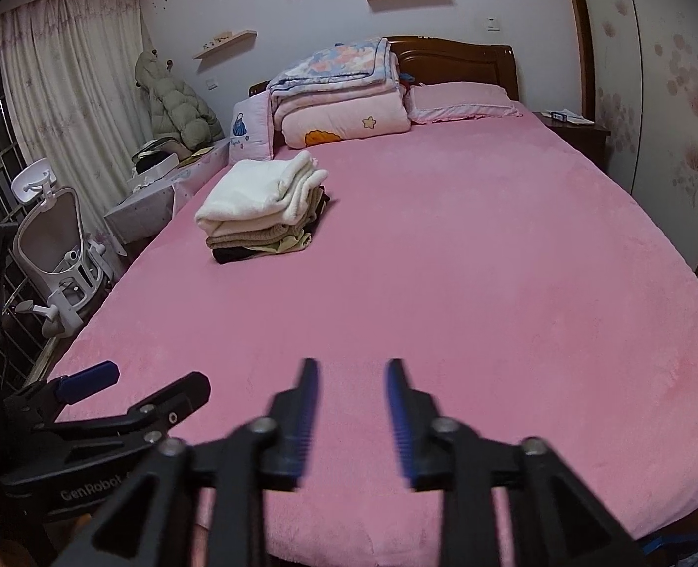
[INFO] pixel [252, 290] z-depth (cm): 58.9
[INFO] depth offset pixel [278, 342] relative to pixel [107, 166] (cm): -88.5
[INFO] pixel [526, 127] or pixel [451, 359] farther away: pixel [526, 127]
